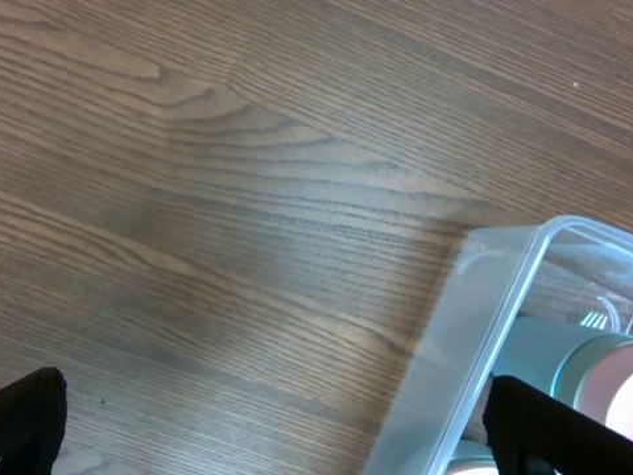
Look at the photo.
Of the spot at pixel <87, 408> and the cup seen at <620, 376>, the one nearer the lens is the cup seen at <620, 376>.
